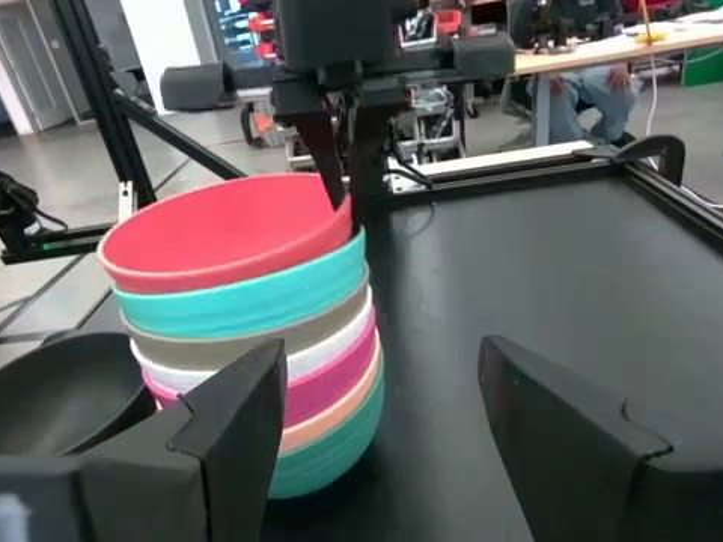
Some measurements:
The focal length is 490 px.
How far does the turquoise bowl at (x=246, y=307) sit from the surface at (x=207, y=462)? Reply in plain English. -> Straight-line distance, the surface at (x=207, y=462) to the turquoise bowl at (x=246, y=307): 17.0 cm.
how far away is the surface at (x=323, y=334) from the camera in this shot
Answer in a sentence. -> The surface at (x=323, y=334) sits 24.7 cm from the camera.
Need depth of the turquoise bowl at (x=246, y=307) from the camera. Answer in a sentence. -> From the lens, the turquoise bowl at (x=246, y=307) is about 22.3 cm away.
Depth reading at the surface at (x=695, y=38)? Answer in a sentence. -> The surface at (x=695, y=38) has a depth from the camera of 198.7 cm.
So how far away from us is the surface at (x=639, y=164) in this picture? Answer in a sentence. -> Relative to the camera, the surface at (x=639, y=164) sits at a depth of 69.6 cm.
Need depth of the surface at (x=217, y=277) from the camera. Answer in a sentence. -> The depth of the surface at (x=217, y=277) is 21.6 cm.
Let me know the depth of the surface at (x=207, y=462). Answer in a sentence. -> The camera sees the surface at (x=207, y=462) at a depth of 5.7 cm.
